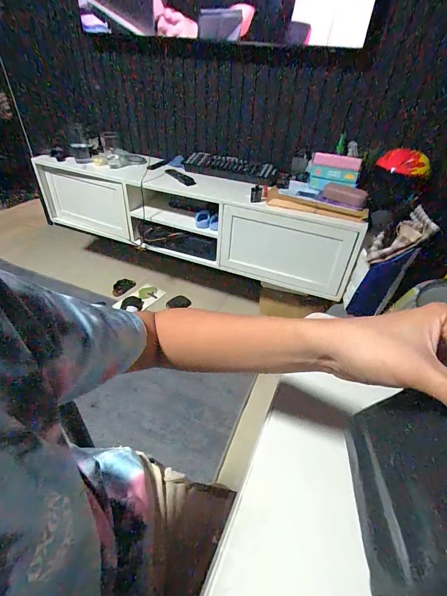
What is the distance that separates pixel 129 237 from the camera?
158.9cm

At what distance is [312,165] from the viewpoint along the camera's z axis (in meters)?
1.32

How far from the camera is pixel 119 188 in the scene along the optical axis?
1.42 meters

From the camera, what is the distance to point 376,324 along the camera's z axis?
233 mm

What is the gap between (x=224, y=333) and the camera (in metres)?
0.34

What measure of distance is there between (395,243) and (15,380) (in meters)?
1.19

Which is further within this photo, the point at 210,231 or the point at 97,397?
the point at 210,231

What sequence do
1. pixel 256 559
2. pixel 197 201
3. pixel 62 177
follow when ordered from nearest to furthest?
pixel 256 559 < pixel 197 201 < pixel 62 177

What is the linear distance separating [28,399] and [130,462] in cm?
33.1

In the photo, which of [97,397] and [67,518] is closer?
[67,518]

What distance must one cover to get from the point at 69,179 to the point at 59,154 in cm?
12.4

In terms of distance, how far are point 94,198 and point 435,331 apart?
1591mm

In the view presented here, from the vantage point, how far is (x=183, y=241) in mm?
1462

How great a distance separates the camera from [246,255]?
135.8 cm

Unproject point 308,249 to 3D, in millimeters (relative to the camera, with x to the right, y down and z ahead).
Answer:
(347, -200, 1247)

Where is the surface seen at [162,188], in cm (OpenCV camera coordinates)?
(-27.2, -48.8, 135.6)

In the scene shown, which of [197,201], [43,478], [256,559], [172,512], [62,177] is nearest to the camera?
[43,478]

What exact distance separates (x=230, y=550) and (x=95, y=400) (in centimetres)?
102.1

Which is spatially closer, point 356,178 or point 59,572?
point 59,572

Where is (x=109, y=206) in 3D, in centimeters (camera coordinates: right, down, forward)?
(-56.9, -45.3, 151.0)

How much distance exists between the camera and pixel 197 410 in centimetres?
121.1

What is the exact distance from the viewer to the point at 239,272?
4.683 feet

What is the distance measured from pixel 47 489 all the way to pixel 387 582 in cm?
26.9
